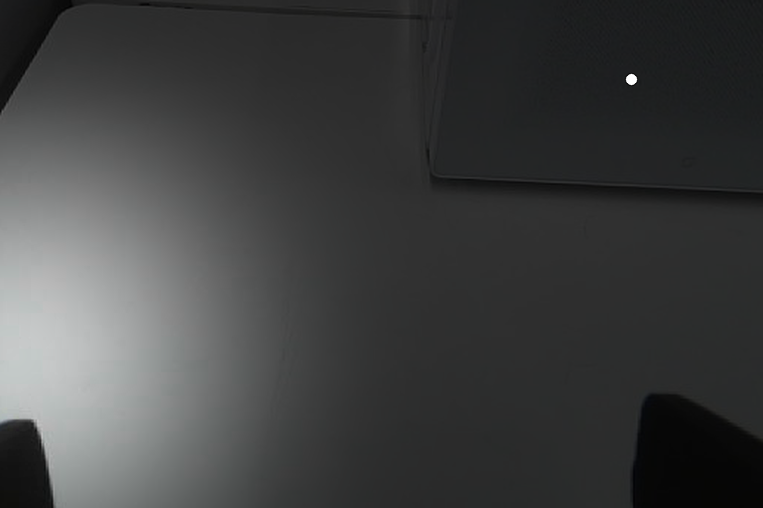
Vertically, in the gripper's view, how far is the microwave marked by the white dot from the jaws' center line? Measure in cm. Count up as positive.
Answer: +2.8
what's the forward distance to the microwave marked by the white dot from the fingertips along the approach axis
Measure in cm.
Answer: 36.9
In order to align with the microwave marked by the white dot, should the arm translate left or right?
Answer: right
